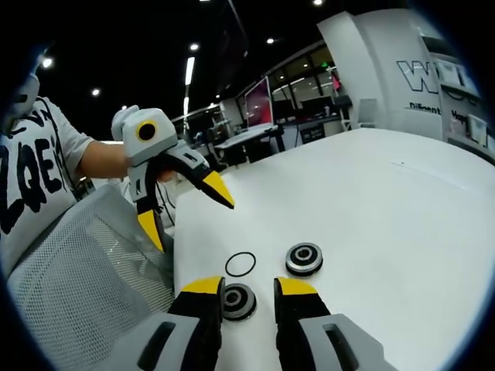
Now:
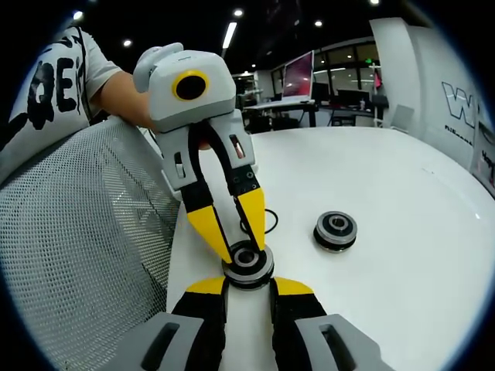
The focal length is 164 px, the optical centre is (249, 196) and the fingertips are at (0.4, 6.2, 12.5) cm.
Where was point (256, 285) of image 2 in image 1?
[242, 317]
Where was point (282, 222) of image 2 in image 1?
[259, 261]
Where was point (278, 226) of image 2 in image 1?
[256, 265]
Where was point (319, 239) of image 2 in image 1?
[290, 271]
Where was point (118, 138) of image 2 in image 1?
[104, 205]
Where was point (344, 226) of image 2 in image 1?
[309, 255]
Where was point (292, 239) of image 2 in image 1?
[268, 273]
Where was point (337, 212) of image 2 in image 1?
[302, 244]
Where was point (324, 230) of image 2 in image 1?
[292, 264]
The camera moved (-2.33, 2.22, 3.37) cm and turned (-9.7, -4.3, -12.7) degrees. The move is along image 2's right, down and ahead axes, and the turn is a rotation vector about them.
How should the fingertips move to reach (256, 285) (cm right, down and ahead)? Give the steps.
In image 1: (242, 317)
Lens distortion: too large to triangulate
Depth ≈ 11.0 cm
Right of the camera ≈ 0.5 cm
Down from the camera ≈ 6.7 cm
From the fingertips = (right, down, depth) − fingertips = (0.5, 6.7, 11.0) − (0.4, 6.2, 12.5) = (0.1, 0.5, -1.5) cm
Between the fingers? yes
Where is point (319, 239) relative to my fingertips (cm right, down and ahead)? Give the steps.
In image 1: (290, 271)
Lens distortion: too large to triangulate
Depth ≈ 13.8 cm
Right of the camera ≈ 6.5 cm
Down from the camera ≈ 4.0 cm
From the fingertips = (right, down, depth) − fingertips = (6.5, 4.0, 13.8) − (0.4, 6.2, 12.5) = (6.1, -2.2, 1.3) cm
Between the fingers? no
